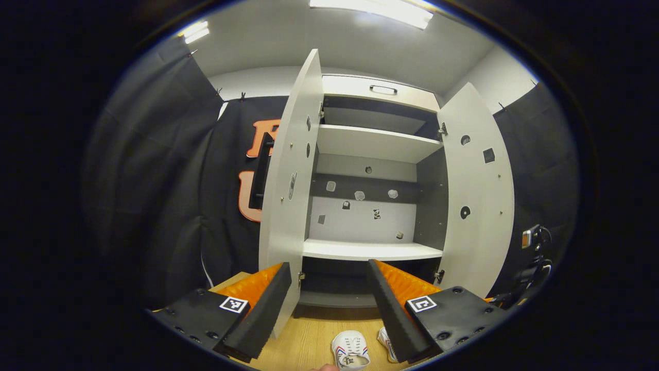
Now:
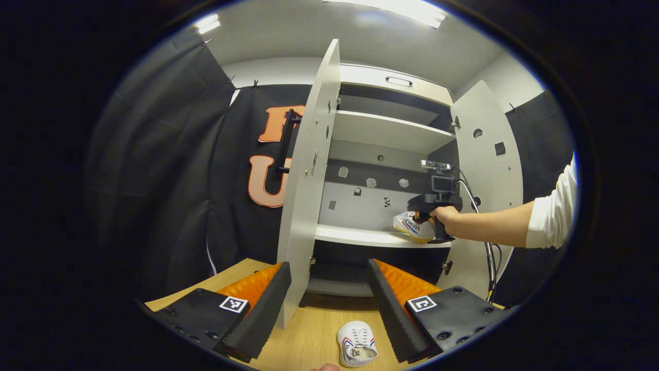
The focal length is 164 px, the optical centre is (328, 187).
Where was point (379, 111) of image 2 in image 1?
[364, 121]
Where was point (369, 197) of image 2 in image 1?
[358, 209]
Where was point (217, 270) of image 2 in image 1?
[213, 283]
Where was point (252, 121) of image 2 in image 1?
[240, 136]
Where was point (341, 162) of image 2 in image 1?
[328, 176]
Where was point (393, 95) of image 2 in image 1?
[377, 105]
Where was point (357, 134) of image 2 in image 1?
[342, 147]
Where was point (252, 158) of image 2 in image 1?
[241, 174]
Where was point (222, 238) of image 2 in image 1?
[216, 253]
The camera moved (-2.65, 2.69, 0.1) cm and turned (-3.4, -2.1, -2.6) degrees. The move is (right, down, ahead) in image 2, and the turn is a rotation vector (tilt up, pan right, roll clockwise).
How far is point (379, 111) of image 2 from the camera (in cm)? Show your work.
In image 1: (364, 121)
Lens distortion: too large to triangulate
Estimated depth: about 68.3 cm
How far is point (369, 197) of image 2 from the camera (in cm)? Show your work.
In image 1: (358, 209)
Lens distortion: small
With the camera's turn undone = (358, 209) rotated by (3.4, 2.1, 2.6) degrees = (363, 201)
Disparity in x = 363 - 369 = -6 px, too small to triangulate
Estimated depth: about 66.8 cm
